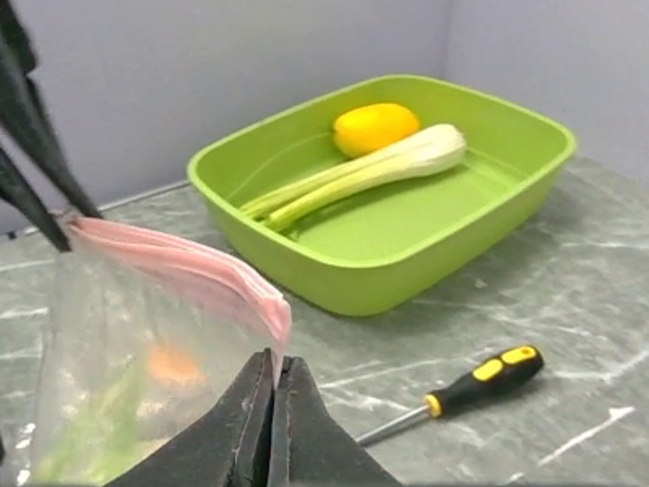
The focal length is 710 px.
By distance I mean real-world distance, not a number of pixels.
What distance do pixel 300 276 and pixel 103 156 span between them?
1.130 feet

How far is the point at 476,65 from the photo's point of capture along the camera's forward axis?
38.98 inches

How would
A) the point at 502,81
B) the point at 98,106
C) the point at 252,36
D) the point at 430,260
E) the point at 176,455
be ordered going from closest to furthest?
the point at 176,455
the point at 430,260
the point at 98,106
the point at 252,36
the point at 502,81

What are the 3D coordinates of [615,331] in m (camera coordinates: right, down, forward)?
(0.251, 0.077, 0.610)

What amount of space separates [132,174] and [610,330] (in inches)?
22.07

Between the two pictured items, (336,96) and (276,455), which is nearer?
(276,455)

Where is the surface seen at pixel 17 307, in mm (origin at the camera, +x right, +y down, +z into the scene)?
(-291, 61, 654)

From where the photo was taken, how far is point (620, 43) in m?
0.786

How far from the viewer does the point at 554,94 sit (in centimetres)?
88.6

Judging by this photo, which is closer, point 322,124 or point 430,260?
point 430,260

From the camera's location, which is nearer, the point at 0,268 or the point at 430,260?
the point at 430,260

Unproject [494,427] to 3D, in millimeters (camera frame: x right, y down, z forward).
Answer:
(127, 139, 526)

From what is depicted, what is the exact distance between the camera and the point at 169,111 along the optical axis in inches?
33.10

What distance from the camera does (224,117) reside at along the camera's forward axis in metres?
0.886

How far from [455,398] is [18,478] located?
0.327 meters

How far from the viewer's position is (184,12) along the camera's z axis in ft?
2.614

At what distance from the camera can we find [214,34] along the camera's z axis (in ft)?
2.718

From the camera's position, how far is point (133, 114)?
82.0 cm

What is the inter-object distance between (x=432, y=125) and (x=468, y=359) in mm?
364

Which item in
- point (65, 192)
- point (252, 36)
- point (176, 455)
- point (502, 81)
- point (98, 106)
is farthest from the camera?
point (502, 81)

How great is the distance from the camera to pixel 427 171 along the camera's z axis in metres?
0.802

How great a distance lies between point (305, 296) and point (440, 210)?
20.9 centimetres

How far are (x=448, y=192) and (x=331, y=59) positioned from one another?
26.1cm
